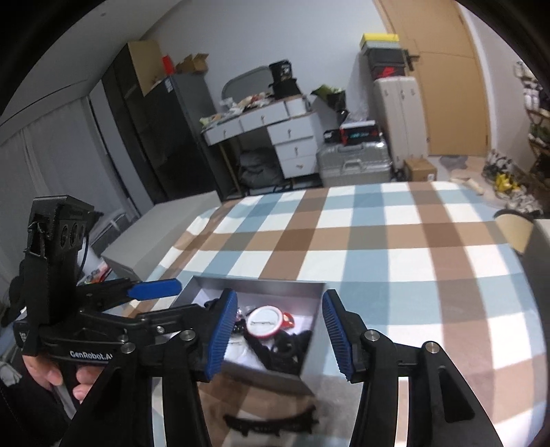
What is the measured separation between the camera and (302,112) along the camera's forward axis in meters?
1.372

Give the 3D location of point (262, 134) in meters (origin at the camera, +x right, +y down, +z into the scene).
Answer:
(-0.176, -1.028, 1.914)

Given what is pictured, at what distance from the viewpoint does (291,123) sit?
54.86 inches

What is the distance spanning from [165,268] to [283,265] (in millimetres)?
291

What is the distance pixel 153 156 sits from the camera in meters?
2.011

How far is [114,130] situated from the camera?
6.270 feet

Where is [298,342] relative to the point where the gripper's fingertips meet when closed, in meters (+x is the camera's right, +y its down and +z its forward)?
(0.014, 0.055, 0.043)

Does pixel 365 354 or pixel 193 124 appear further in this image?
pixel 193 124

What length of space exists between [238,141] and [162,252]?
1.886m

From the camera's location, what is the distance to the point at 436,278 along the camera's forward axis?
0.209 metres

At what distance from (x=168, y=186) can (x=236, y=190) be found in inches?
35.29

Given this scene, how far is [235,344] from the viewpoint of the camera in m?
0.231

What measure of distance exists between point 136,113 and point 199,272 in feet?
8.210

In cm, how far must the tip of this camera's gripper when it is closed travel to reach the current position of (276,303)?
11.3

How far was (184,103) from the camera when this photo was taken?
1.492 meters

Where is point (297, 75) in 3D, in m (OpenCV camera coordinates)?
(0.151, -1.461, 1.472)

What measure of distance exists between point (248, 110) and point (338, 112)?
28.91 inches

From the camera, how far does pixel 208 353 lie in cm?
6.6

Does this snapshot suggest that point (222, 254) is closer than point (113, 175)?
Yes

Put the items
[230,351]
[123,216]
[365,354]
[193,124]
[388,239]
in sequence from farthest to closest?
[193,124], [123,216], [388,239], [230,351], [365,354]

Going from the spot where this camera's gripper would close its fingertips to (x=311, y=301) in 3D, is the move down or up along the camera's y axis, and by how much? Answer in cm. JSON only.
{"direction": "down", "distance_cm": 2.9}

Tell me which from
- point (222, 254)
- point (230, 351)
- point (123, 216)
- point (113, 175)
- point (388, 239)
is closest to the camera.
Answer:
point (230, 351)

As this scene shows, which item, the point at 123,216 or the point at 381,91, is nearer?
the point at 381,91

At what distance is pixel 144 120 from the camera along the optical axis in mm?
1725

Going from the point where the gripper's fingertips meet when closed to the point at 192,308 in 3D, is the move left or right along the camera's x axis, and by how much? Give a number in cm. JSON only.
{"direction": "left", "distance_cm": 6.5}

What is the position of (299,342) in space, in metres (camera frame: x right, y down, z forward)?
(0.017, 0.092, 0.172)

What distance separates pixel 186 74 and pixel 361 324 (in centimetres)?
233.2
